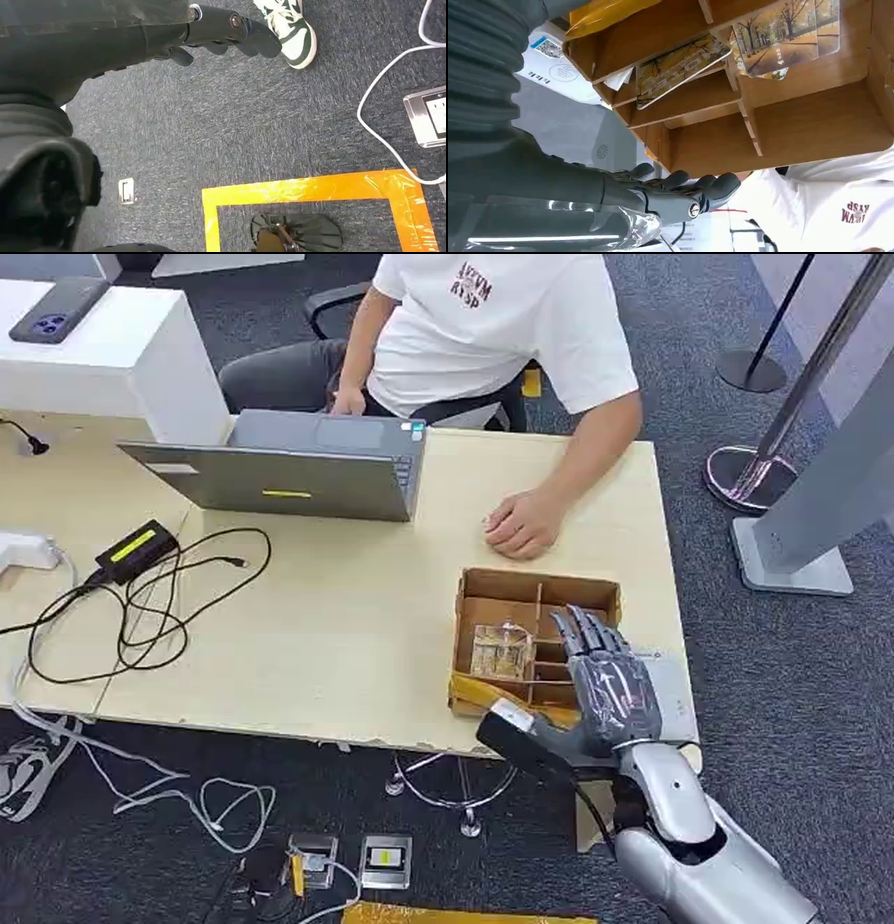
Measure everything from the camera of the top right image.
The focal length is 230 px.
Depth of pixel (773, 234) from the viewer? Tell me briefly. Approximately 616mm.
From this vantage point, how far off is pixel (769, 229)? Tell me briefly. Approximately 616mm.
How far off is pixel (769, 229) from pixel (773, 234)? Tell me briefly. Approximately 19mm.
